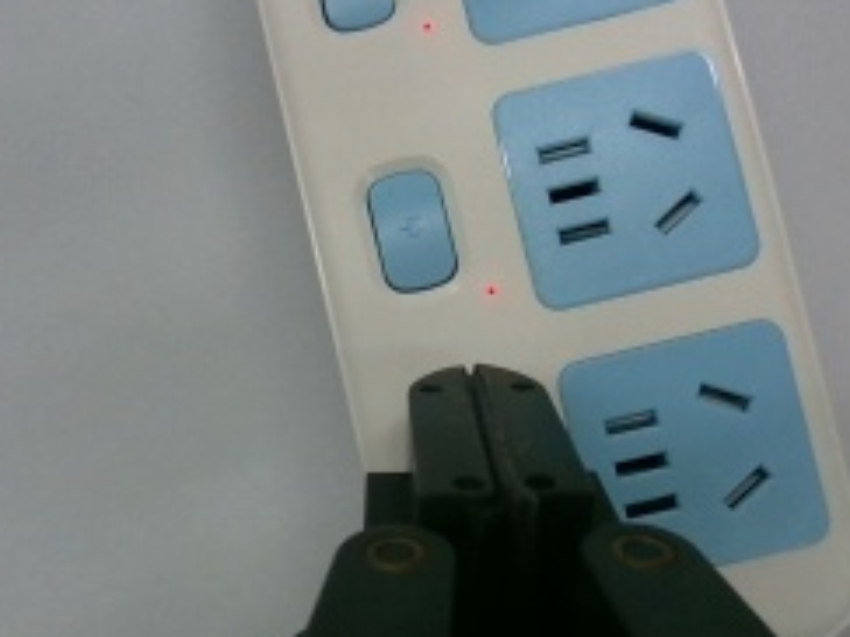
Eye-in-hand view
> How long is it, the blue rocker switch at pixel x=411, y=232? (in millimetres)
roughly 18 mm
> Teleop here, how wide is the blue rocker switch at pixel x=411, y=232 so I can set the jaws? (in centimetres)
roughly 1.2 cm
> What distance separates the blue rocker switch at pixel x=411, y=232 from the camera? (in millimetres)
roughly 116 mm
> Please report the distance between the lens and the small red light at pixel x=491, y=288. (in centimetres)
roughly 11.5 cm
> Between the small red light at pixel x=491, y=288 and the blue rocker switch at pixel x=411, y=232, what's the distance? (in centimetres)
roughly 1.5 cm
